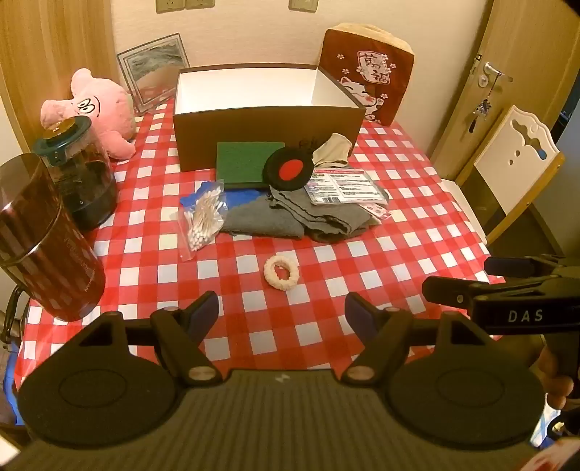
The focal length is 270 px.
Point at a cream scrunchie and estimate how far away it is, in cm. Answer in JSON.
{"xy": [281, 272], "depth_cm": 34.9}
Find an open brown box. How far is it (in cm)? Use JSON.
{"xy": [268, 120], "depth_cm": 41.7}
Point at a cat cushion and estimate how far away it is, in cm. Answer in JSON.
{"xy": [366, 76], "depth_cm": 56.4}
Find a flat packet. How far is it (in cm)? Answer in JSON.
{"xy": [344, 185], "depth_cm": 43.3}
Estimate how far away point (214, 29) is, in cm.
59.8
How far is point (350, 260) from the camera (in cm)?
37.6
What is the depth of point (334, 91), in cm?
53.6
